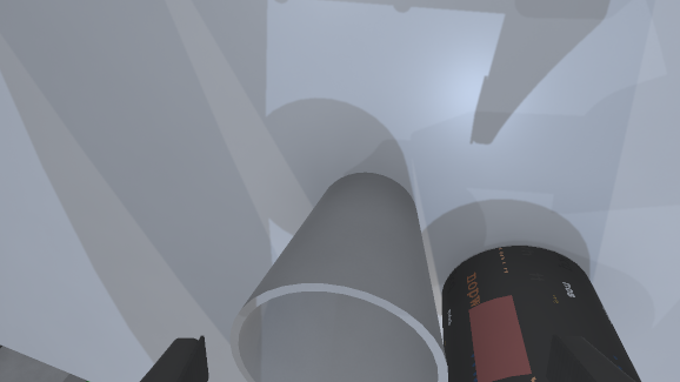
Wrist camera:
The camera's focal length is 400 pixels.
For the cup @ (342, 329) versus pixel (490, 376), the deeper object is the cup @ (342, 329).
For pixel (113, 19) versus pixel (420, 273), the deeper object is pixel (113, 19).
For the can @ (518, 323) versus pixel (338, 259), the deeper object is the can @ (518, 323).
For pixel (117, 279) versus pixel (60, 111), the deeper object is pixel (117, 279).
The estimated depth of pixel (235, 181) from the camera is 213mm.
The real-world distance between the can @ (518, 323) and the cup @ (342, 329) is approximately 72mm.
